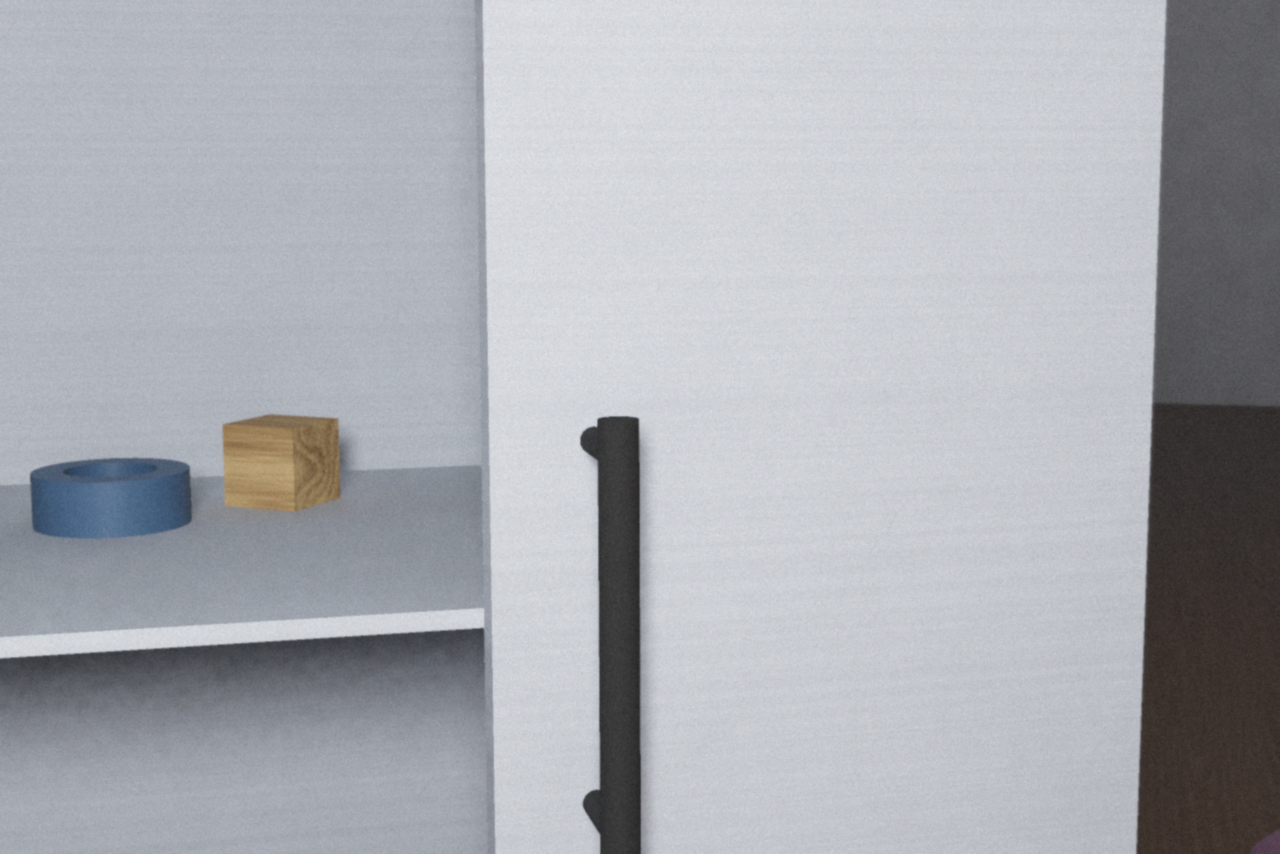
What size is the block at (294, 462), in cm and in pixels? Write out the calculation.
True size ≈ 4.2 cm
Edges: (224, 464), (339, 461)
Apparent size = sqrt((339 - 224)^2 + (464 - 461)^2) = 115 px
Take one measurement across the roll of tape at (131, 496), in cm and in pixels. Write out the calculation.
True size ≈ 5.3 cm
Edges: (31, 500), (190, 495)
Apparent size = sqrt((190 - 31)^2 + (500 - 495)^2) = 159 px
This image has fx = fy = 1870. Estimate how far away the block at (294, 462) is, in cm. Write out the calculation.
Distance = focal length * true size / apparent size = 1870 * 4.2 / 115 = 68.3 cm
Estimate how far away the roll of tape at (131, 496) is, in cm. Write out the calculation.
Distance = focal length * true size / apparent size = 1870 * 5.3 / 159 = 62.3 cm
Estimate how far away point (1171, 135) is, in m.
3.27
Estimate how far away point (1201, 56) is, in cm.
323.5
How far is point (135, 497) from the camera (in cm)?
63.2
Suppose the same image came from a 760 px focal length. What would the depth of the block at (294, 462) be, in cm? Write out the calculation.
Distance = focal length * true size / apparent size = 760 * 4.2 / 115 = 27.8 cm
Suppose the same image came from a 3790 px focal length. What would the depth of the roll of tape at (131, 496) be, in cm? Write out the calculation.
Distance = focal length * true size / apparent size = 3790 * 5.3 / 159 = 126.3 cm
